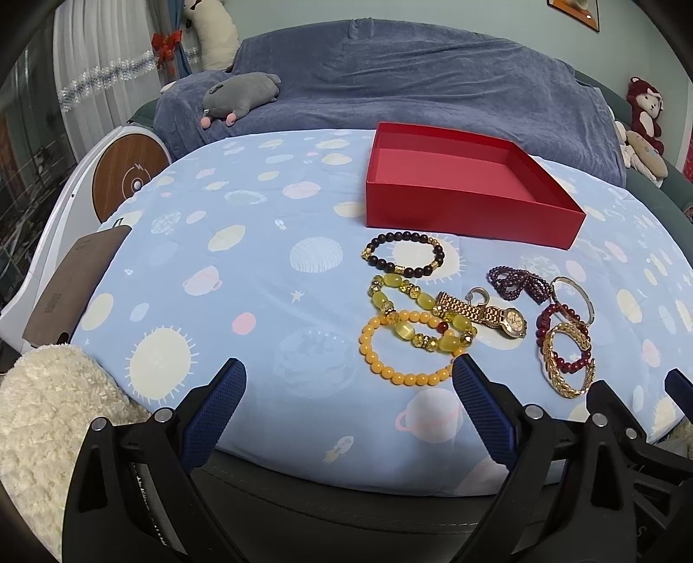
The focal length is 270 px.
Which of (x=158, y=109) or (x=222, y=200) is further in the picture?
(x=158, y=109)

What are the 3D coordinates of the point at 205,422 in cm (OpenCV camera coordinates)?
(-4.8, 4.7, 7.1)

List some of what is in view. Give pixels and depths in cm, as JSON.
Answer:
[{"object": "jewelry", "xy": [436, 261], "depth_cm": 21.2}]

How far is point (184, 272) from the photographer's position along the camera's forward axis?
0.22 meters

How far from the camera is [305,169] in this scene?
362 millimetres

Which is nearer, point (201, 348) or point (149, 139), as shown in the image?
point (201, 348)

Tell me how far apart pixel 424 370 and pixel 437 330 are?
32 millimetres

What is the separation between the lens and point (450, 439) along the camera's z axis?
0.12m

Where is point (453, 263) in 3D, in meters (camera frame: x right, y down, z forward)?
(0.091, -0.016, 0.217)

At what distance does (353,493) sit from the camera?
0.11 meters

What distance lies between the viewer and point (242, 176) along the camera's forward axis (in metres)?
0.37

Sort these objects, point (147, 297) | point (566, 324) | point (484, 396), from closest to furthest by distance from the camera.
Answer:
point (484, 396)
point (566, 324)
point (147, 297)

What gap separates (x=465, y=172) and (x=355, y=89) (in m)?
1.05

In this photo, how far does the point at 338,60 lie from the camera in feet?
3.38

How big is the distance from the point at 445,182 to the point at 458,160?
0.10 metres

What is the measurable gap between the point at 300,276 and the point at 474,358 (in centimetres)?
14.4

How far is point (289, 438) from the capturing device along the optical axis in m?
0.13

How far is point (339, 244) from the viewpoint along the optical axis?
0.24 metres
